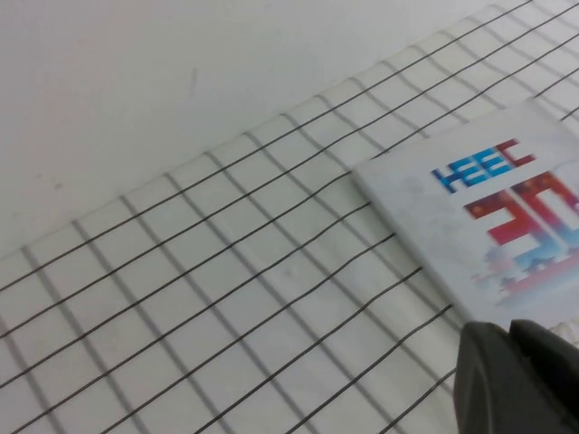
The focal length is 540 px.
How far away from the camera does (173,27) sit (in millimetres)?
448

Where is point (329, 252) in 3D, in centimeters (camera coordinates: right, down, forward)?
(4.2, 2.8, 52.7)

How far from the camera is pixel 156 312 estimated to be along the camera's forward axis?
0.482 m

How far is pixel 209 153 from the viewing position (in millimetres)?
595

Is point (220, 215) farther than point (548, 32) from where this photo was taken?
No

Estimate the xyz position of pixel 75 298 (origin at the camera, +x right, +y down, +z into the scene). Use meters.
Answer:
(-0.188, 0.067, 0.493)

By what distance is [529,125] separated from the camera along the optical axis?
0.615 metres

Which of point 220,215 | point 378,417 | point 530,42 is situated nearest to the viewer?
point 378,417

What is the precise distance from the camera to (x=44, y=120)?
43.3 cm

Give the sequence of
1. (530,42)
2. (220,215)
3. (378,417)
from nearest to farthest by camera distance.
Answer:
(378,417)
(220,215)
(530,42)

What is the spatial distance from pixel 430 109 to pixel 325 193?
175 mm

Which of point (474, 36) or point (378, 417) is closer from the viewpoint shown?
point (378, 417)

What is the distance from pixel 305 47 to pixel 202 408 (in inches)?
14.34

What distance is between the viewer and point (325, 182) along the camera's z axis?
58.0 cm

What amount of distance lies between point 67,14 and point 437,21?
467mm

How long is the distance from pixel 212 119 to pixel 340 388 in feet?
0.950

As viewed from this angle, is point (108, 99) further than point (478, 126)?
No

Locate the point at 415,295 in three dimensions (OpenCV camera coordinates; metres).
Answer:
(0.117, 0.064, 0.495)

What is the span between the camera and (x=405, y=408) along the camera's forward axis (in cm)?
43.4

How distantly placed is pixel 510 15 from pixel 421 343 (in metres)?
0.513

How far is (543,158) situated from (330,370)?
0.326 m

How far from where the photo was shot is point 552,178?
1.839 feet

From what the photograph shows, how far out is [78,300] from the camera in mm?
491
